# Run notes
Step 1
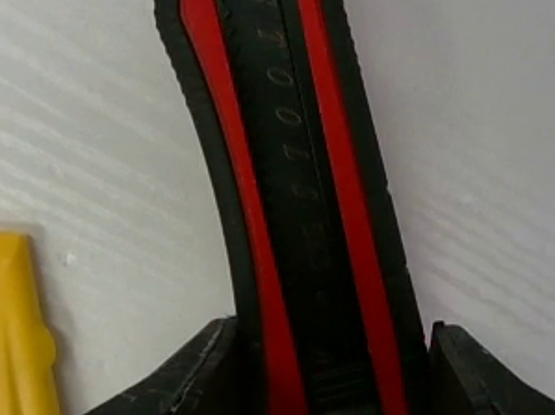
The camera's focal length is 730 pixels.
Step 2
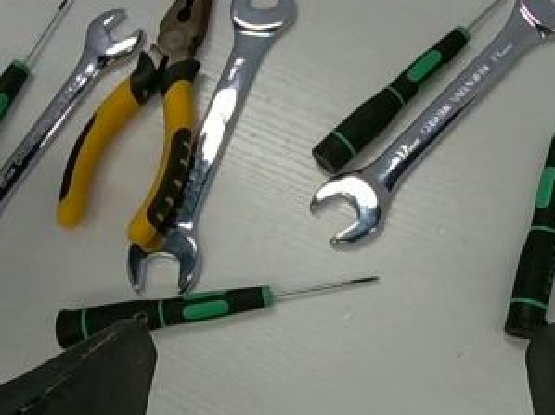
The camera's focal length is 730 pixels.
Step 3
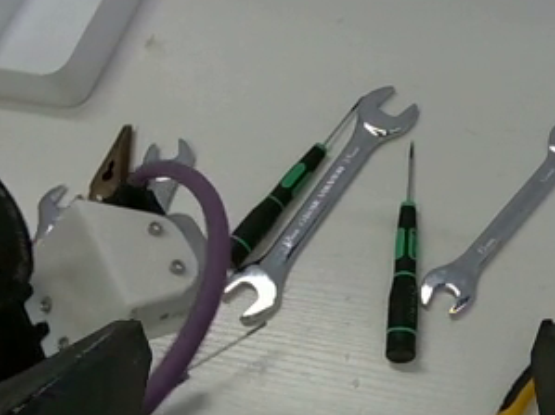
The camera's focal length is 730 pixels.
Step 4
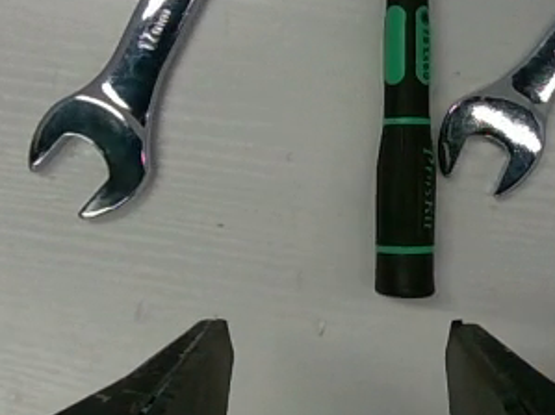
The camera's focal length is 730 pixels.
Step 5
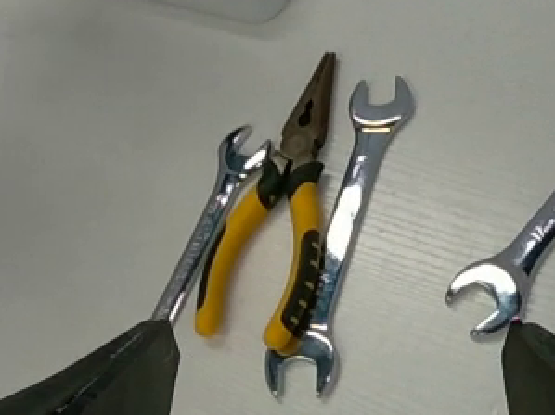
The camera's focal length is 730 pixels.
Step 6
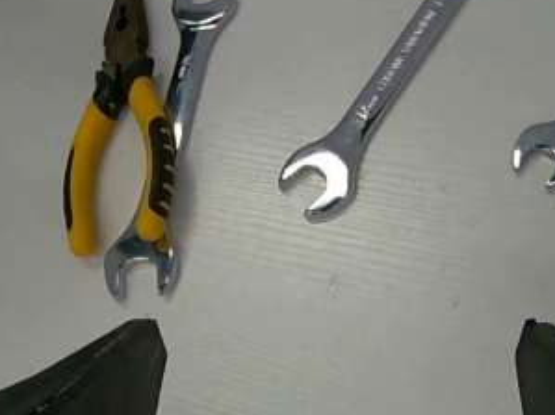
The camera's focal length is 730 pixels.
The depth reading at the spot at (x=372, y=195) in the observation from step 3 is 44.6 cm.
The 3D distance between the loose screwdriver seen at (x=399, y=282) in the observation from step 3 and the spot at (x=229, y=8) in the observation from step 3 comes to 26.6 cm.
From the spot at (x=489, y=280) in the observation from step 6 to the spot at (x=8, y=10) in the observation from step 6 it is 29.4 cm.
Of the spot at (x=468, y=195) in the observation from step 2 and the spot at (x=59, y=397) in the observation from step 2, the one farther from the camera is the spot at (x=468, y=195) in the observation from step 2.
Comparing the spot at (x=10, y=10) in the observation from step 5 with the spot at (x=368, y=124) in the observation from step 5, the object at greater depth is the spot at (x=10, y=10) in the observation from step 5.
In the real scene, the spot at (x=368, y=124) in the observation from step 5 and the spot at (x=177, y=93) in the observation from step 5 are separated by 11.8 cm, point to point.
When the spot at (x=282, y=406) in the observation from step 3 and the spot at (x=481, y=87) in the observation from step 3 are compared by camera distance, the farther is the spot at (x=481, y=87) in the observation from step 3.
